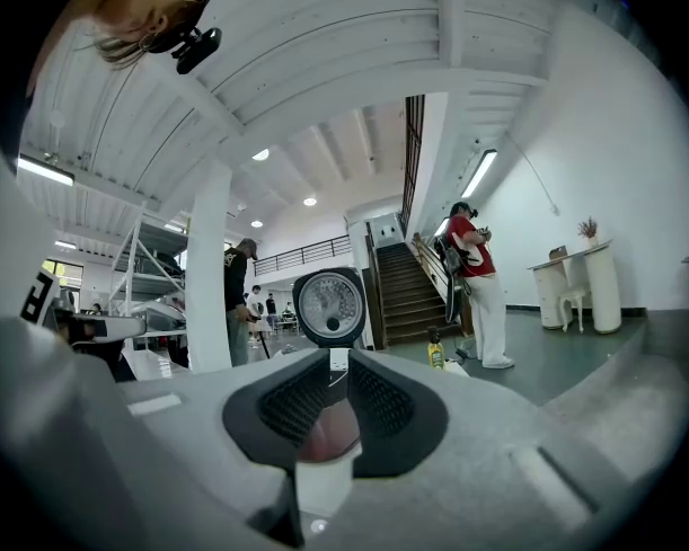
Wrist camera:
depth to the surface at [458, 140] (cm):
153.9
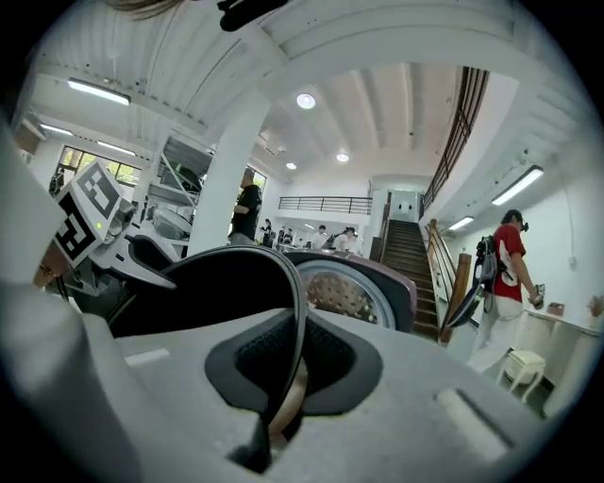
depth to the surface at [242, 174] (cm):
112.8
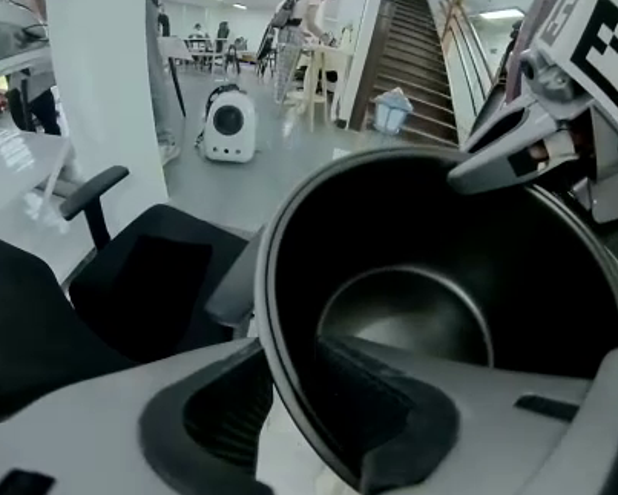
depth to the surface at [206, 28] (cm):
330.5
